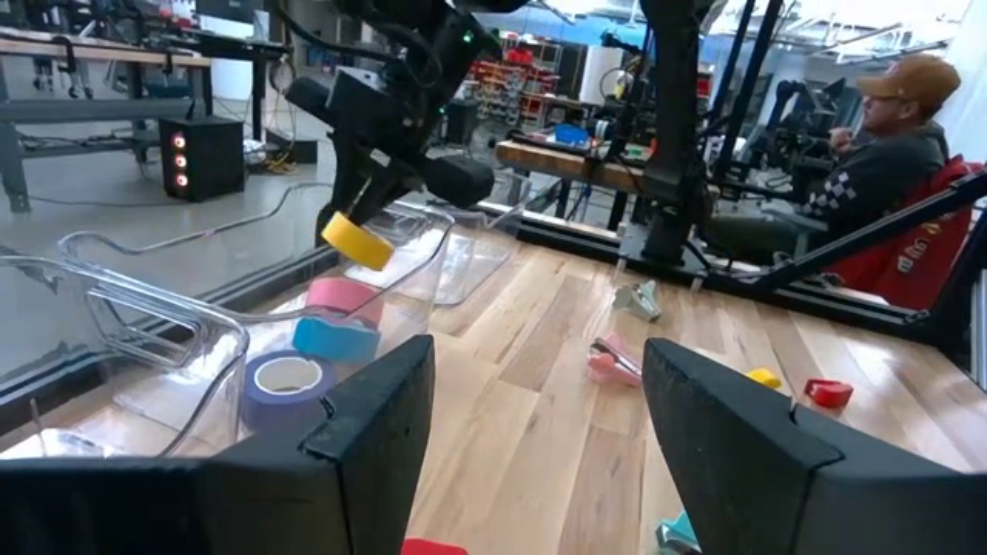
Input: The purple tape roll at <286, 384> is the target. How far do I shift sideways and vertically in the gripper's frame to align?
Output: Left 15.1 cm, then down 12.1 cm.
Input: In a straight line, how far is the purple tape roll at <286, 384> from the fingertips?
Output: 27.1 cm.
